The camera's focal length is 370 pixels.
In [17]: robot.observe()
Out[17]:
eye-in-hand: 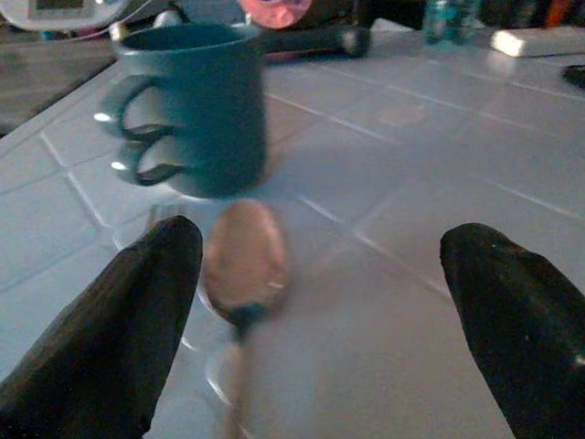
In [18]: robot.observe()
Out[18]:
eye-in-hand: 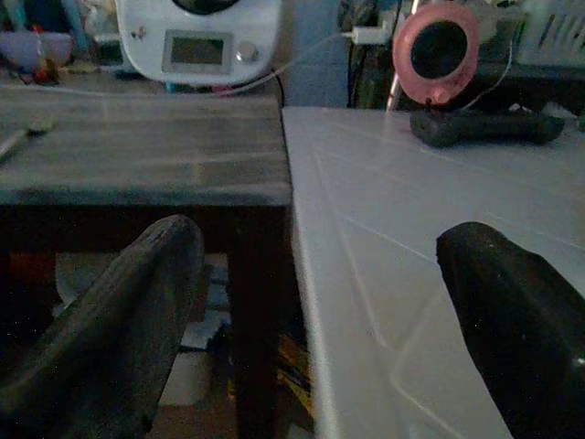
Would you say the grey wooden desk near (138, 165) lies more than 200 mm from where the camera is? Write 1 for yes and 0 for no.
1
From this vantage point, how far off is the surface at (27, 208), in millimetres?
304 mm
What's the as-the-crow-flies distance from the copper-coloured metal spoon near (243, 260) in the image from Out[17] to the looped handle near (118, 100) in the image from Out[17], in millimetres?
89 mm
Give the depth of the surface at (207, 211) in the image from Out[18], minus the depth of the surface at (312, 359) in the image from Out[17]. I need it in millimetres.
188 mm
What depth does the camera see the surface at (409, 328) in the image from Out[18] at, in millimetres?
193 mm
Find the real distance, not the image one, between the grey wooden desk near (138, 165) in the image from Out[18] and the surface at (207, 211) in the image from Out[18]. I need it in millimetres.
99 mm
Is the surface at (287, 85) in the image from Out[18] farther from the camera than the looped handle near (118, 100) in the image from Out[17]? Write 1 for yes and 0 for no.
1
